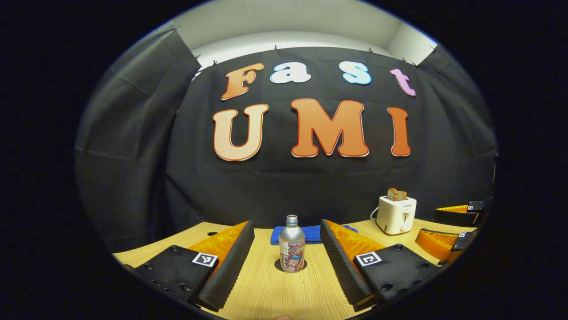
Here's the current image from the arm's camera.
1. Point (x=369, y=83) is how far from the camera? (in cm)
55.7 cm
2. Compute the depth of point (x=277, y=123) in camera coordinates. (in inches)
22.8 in
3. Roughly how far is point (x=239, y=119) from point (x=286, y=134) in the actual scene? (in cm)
24.7 cm
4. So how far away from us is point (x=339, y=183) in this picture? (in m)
0.522 m
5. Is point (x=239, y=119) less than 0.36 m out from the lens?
nope
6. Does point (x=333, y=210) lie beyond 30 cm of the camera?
yep
